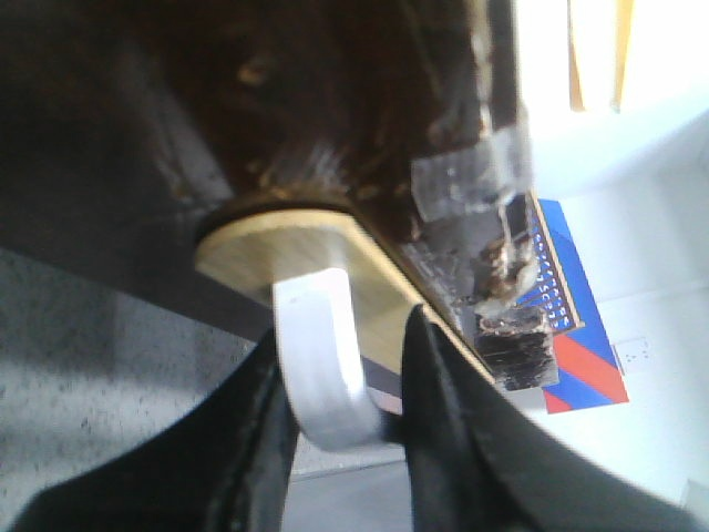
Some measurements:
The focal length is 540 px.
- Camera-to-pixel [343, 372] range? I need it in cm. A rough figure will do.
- 9 centimeters.
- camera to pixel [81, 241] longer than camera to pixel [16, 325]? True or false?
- False.
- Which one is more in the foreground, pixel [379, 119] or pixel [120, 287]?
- Pixel [379, 119].
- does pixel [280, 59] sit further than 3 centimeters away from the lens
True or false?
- True.
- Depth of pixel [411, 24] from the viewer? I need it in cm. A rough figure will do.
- 6 centimeters.
